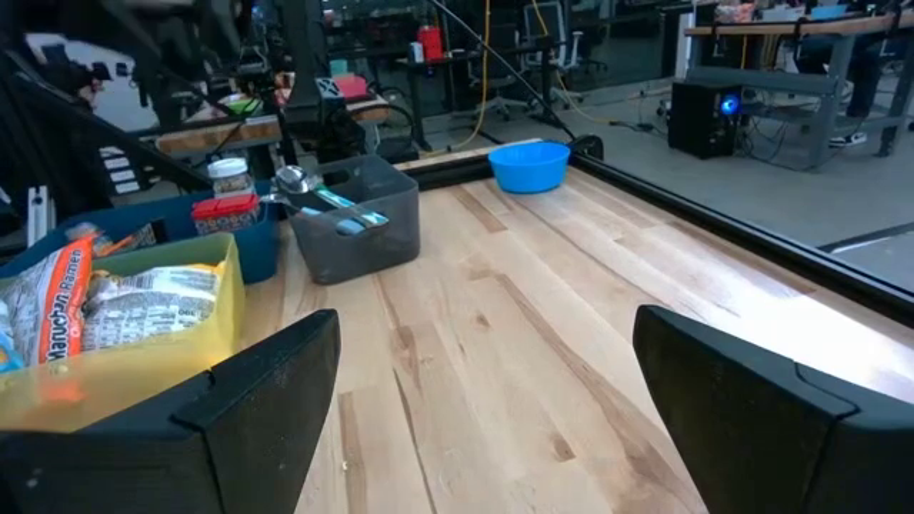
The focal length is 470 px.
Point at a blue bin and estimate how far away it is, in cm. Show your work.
Location: (534, 172)
Edges: (493, 171), (565, 164)
Span in pixels = √((565 − 493)² + (171 − 164)²) = 72 px
Physical span ≈ 10.4 cm
Depth = focal length × physical span / span in pixels = 470 × 10.4 / 72 = 67.9 cm
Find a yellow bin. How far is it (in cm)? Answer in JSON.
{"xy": [64, 393], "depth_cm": 30.4}
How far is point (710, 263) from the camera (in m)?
0.444
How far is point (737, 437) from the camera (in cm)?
8.1
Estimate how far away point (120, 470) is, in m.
0.045
